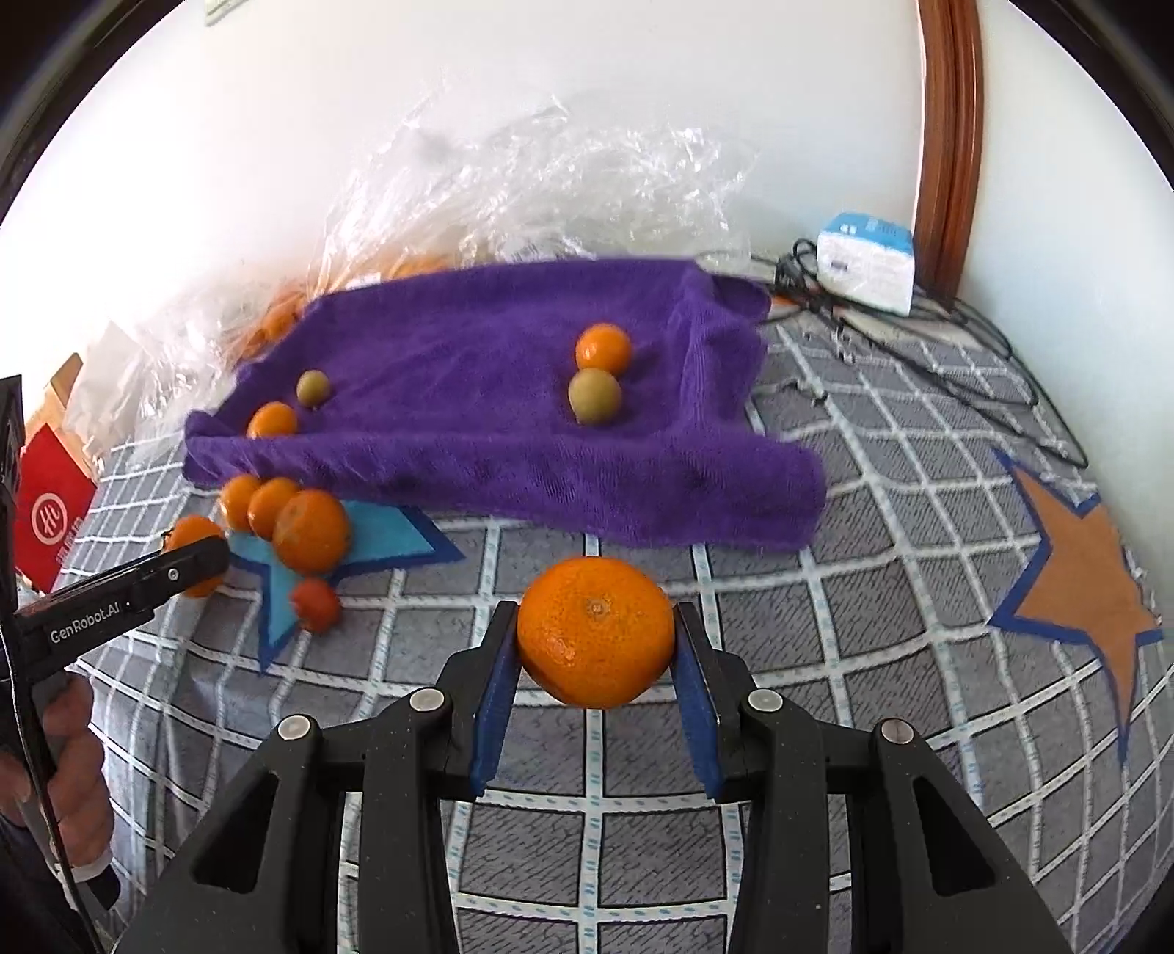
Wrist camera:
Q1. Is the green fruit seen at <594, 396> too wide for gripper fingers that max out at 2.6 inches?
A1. no

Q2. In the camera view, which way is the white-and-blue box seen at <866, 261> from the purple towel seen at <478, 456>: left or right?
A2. right

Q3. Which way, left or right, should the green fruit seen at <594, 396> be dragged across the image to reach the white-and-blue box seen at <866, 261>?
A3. right

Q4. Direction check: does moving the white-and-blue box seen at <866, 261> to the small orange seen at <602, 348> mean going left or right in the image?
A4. left

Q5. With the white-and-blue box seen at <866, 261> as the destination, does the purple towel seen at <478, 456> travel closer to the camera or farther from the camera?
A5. farther

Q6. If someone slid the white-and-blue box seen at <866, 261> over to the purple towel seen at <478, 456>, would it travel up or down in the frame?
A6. down

